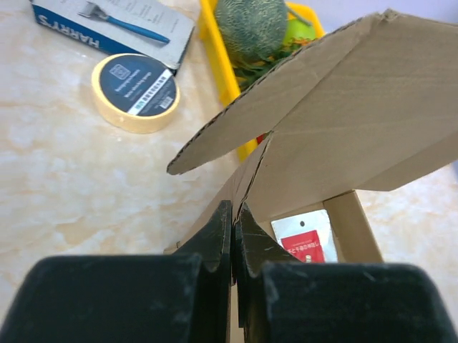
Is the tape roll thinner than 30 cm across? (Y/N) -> Y.
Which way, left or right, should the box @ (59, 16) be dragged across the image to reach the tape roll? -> Right.
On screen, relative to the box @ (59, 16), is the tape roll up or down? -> Down.
